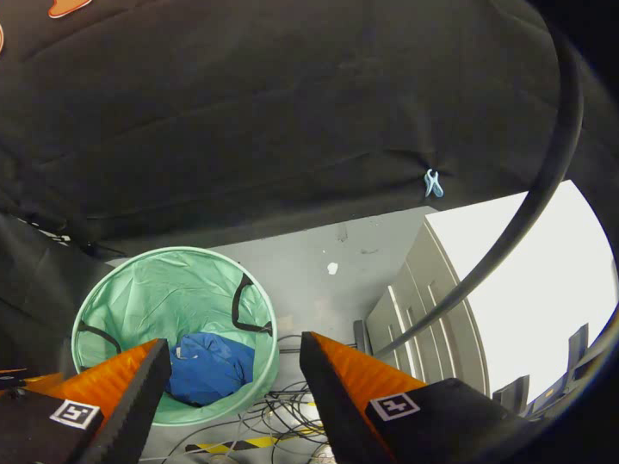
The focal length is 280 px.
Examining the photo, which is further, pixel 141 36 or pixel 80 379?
pixel 141 36

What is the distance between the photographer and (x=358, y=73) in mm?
611

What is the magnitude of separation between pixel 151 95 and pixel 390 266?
898 mm

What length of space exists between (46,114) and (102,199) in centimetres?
38.8

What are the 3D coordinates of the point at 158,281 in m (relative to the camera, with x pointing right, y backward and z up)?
(-0.358, -0.588, -0.143)

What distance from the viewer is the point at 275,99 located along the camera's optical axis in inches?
24.61

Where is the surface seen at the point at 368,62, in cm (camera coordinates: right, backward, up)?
(19.6, -58.8, 48.7)

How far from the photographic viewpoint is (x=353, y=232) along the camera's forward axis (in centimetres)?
100.7

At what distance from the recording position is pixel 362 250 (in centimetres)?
95.2

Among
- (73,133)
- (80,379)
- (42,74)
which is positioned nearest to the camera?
(80,379)

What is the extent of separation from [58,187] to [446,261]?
3.461 ft

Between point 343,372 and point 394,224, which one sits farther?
point 394,224

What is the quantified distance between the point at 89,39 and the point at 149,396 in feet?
2.446

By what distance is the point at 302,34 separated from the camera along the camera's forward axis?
49.9 centimetres

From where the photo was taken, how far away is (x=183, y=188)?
0.776 meters

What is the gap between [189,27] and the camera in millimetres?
409

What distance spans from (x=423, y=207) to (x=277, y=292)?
652 millimetres

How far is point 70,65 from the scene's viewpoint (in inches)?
13.68

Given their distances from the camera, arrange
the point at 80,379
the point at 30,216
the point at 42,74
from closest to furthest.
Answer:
the point at 80,379
the point at 42,74
the point at 30,216

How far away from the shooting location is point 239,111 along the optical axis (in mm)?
626

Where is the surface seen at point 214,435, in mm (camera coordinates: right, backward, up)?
(-191, -519, -624)

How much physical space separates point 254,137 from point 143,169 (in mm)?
345

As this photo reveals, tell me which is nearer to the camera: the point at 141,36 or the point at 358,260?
the point at 141,36
